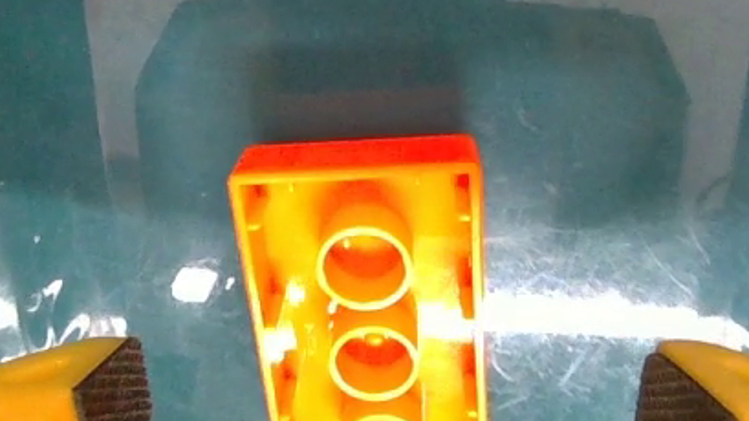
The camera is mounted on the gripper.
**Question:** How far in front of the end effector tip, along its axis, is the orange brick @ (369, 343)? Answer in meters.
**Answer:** 0.012

